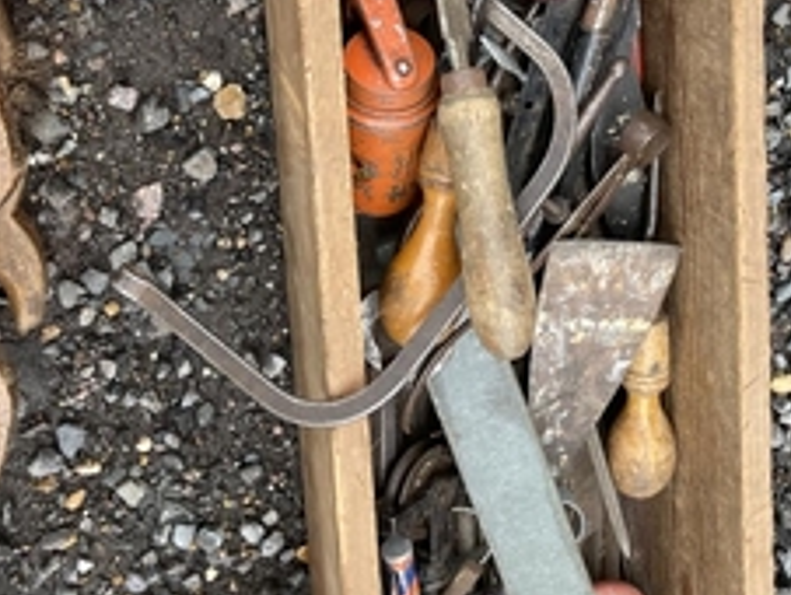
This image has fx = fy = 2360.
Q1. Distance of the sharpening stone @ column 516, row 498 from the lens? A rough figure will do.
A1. 99 centimetres

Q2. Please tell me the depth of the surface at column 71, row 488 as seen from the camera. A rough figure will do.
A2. 101 centimetres

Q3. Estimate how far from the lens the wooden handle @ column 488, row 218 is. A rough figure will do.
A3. 91 centimetres

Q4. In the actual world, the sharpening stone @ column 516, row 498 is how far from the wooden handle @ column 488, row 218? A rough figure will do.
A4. 15 centimetres

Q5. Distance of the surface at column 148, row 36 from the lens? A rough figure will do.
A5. 100 centimetres

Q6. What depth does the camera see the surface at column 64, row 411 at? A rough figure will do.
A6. 100 centimetres

